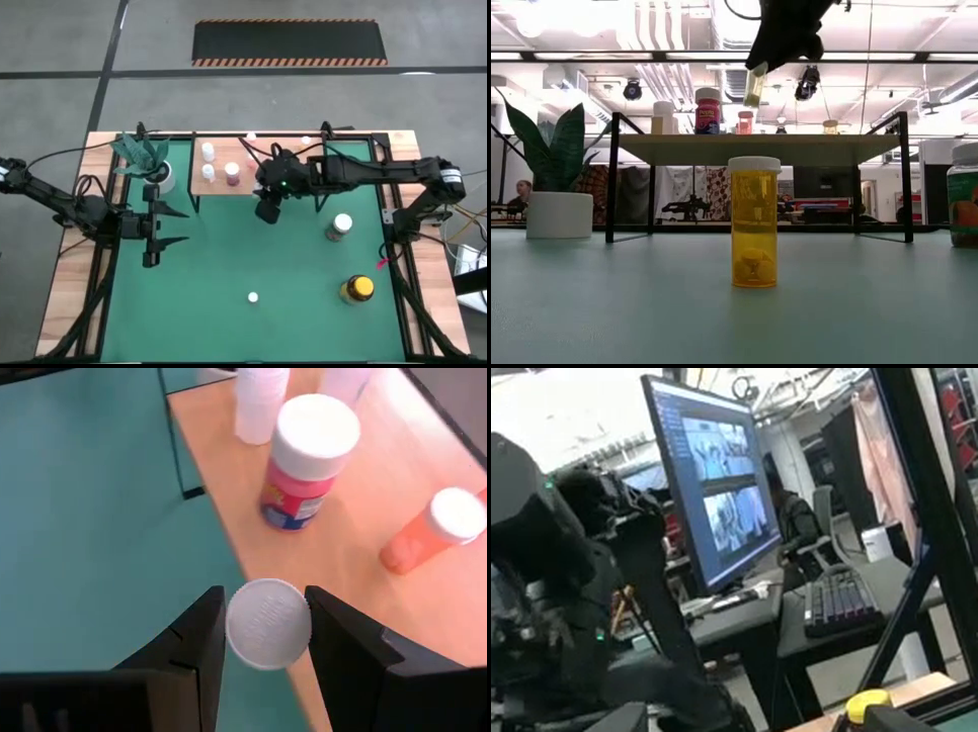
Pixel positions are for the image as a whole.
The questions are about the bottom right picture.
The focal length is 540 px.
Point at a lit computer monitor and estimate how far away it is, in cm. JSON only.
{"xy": [707, 478], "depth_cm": 112.5}
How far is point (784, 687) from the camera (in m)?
1.136
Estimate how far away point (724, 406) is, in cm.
133.5
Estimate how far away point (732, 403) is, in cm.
140.2
